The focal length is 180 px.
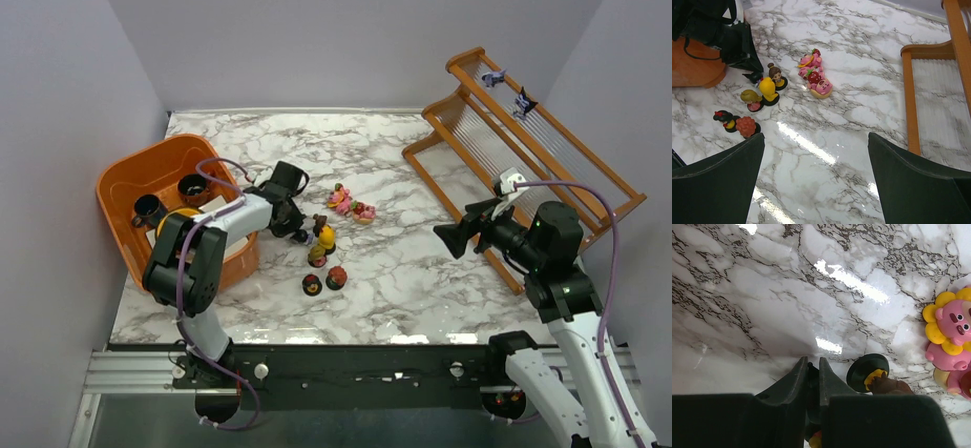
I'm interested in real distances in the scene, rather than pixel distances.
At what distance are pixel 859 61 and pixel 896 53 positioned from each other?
0.330 ft

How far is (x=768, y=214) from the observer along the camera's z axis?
35.6cm

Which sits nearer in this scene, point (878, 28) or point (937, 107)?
point (937, 107)

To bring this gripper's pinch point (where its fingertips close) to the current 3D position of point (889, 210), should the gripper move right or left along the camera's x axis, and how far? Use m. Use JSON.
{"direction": "right", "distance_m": 0.044}

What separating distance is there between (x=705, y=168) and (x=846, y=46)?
1.661 feet

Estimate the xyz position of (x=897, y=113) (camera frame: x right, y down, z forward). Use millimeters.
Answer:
(169, 1, 413)

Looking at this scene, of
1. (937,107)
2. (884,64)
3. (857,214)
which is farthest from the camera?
(884,64)

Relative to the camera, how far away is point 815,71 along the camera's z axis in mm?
430

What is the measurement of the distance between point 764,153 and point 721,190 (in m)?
0.341

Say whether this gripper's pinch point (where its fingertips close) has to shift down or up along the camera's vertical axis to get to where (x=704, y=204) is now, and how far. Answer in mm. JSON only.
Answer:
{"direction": "down", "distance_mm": 18}

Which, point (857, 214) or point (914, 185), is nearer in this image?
point (914, 185)

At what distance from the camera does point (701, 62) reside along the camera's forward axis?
1.452ft

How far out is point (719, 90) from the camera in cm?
51.3

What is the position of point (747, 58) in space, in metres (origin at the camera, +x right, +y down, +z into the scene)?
(-0.172, -0.126, 0.419)

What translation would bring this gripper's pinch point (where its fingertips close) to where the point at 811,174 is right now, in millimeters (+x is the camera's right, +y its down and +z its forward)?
(-16, 107, 230)

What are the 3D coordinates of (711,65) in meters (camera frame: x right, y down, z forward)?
(-0.289, -0.123, 0.469)

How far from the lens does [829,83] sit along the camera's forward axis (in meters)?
0.437

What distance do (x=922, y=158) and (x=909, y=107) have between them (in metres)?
0.331

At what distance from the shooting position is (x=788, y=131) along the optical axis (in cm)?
43.0

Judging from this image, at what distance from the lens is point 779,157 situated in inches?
15.93

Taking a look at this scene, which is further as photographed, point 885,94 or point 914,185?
point 885,94

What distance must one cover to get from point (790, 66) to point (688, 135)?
1.043 feet

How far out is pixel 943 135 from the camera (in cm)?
37.8

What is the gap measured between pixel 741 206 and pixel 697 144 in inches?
16.87

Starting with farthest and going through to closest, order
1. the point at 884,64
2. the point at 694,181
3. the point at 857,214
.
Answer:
the point at 884,64, the point at 857,214, the point at 694,181

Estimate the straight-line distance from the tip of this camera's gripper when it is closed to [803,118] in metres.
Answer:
0.293

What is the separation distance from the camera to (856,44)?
0.522 meters
